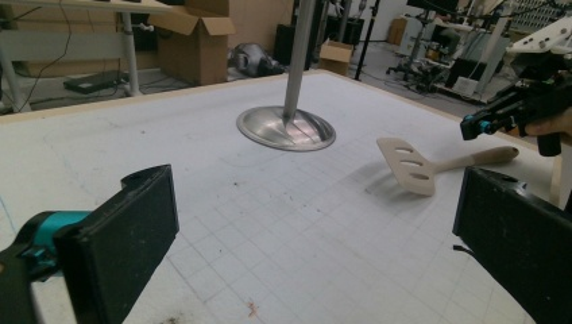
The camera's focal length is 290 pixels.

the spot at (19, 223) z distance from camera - 224mm
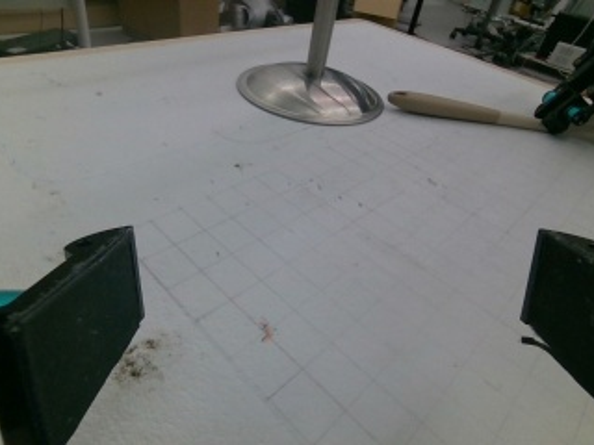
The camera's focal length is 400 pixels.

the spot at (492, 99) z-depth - 490mm
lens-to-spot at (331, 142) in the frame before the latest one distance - 418mm
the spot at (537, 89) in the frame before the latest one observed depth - 362mm
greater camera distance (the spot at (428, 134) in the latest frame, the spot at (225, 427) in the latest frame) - the spot at (428, 134) in the latest frame
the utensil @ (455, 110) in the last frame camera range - 408mm
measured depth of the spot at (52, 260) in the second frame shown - 195mm
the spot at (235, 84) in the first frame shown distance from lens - 584mm
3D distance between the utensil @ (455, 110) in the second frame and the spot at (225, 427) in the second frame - 372mm
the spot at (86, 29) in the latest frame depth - 1666mm
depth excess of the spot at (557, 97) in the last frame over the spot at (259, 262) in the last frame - 198mm
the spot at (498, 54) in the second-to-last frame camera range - 2936mm
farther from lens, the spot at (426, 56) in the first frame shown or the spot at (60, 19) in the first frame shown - the spot at (426, 56) in the first frame shown
